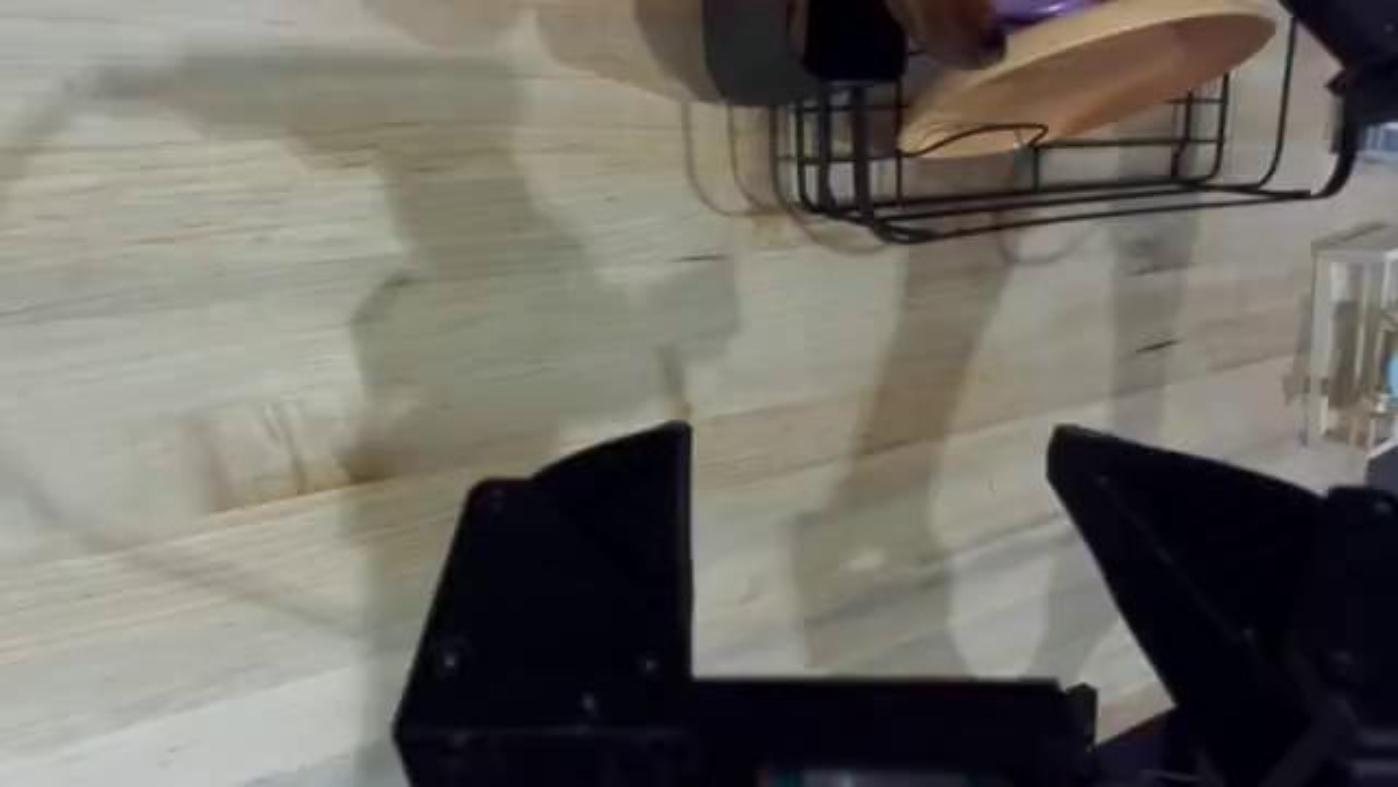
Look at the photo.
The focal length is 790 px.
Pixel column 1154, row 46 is 13 cm above the tabletop.
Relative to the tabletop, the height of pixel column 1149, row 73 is 11 cm.
